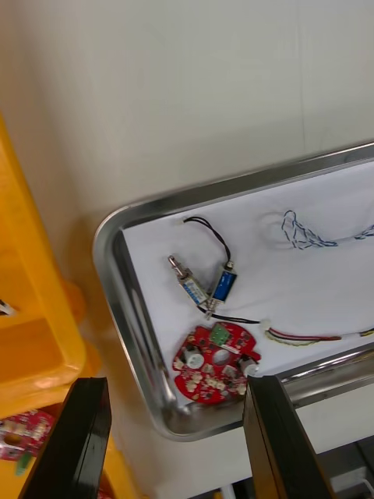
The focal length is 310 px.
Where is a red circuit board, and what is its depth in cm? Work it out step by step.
Position in the image: (220, 376)
Edges: (197, 401), (233, 323)
Apparent size = sqrt((233 - 197)^2 + (401 - 323)^2) = 86 px
Physical size ≈ 9.1 cm
Depth = focal length * physical size / apparent size = 310 * 9.1 / 86 = 32.8 cm
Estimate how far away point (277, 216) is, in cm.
27.3
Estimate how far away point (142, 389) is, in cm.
27.8
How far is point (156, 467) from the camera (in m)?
0.362
